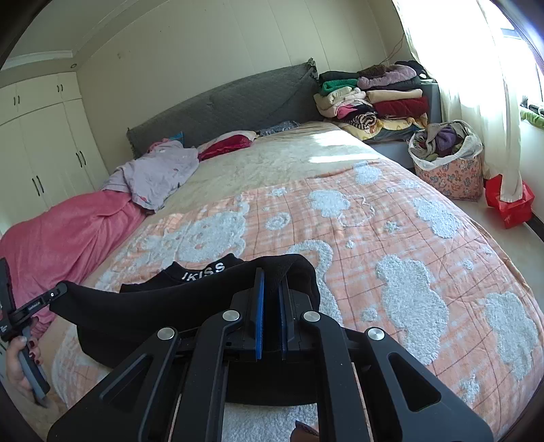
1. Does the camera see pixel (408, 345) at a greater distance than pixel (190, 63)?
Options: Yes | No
No
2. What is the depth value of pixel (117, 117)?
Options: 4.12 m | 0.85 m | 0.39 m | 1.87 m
1.87 m
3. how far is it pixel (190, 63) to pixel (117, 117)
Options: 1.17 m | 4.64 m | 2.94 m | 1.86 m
1.17 m
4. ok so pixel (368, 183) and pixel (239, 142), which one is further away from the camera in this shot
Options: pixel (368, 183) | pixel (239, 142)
pixel (239, 142)
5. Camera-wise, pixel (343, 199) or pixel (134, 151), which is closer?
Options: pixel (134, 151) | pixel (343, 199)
pixel (343, 199)
